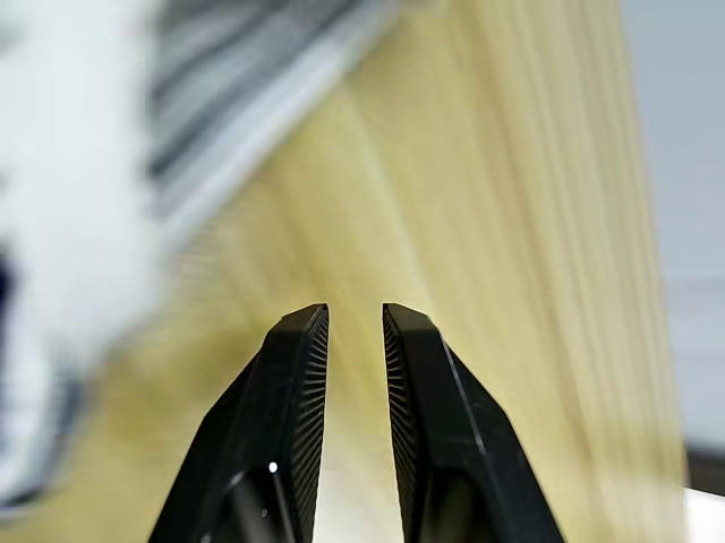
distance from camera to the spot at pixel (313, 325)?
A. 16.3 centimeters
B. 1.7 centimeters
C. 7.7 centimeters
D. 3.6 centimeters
C
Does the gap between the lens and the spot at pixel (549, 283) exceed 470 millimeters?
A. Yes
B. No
B
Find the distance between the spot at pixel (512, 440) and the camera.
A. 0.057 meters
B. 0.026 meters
A
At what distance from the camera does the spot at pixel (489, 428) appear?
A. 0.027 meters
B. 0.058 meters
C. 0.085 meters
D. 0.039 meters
B
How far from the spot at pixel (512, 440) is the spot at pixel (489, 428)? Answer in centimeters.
0.4 centimeters
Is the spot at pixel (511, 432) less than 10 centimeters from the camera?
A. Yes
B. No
A
